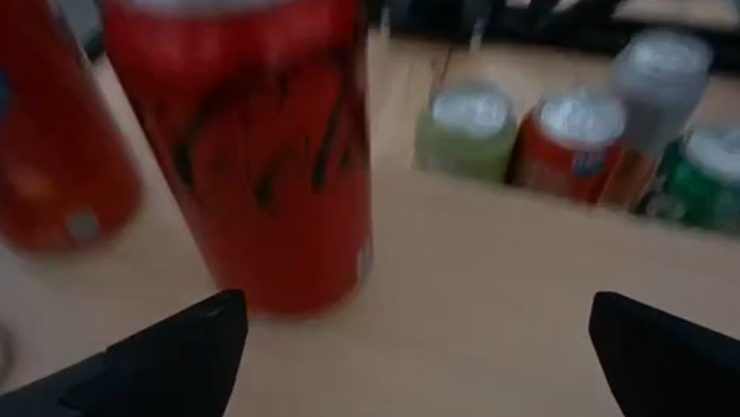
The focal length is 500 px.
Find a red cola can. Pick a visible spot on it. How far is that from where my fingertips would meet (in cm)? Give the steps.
Where the fingertips would meet: pixel (424, 316), depth ≈ 11.0 cm
Red cola can: pixel (233, 28), depth ≈ 11.0 cm
Ahead = object depth - fingertip depth = 11.0 - 11.0 = 0.0 cm
Right of the fingertips ≈ -4.2 cm
Down from the fingertips ≈ -6.4 cm
Straight-line distance = sqrt(ahead^2 + right^2 + down^2) = sqrt(0.0^2 + (-4.2)^2 + (-6.4)^2) = 7.7 cm
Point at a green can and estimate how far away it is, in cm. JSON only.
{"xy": [723, 169], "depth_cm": 27.3}
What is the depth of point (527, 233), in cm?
21.3
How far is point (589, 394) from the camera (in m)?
0.167
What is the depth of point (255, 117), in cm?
11.9
